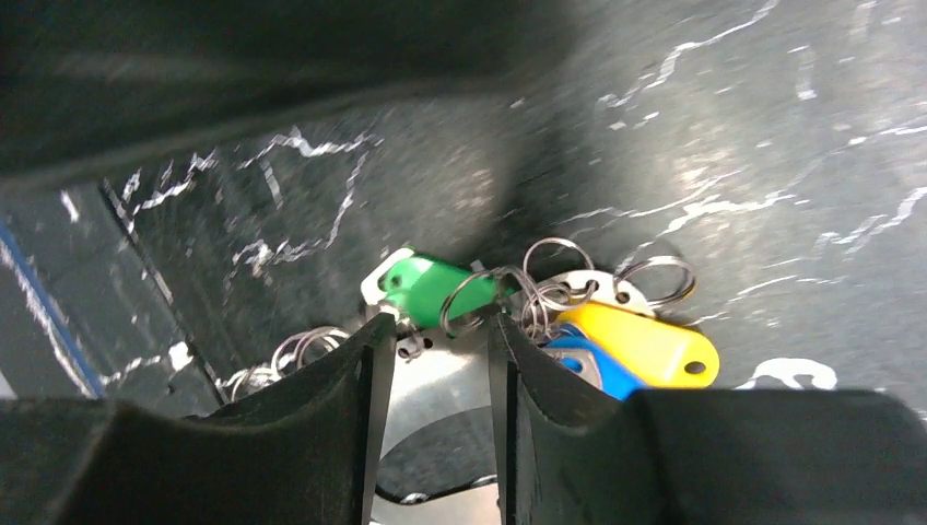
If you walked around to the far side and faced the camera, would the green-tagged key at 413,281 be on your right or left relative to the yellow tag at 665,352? Right
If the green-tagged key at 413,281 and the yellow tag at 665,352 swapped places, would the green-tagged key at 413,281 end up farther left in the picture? No
